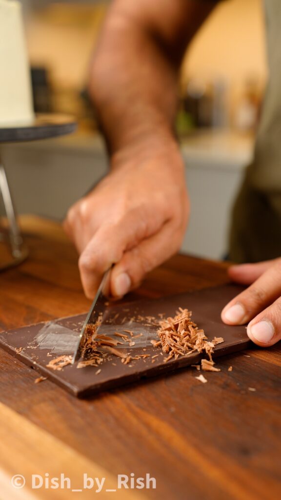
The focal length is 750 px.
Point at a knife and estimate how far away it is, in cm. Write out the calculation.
Position in the image: (93, 316)
Endpoints: (73, 364), (111, 268)
Size in pixels = sqrt((111 - 73)**2 + (364 - 268)**2) = 103 px
Physical size ~ 10.5 cm
Distance from the camera = focal length * physical size / size in pixels = 750 * 10.5 / 103 = 76.5 cm
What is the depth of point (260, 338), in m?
0.718
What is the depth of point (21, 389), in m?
0.657
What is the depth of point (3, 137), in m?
0.849
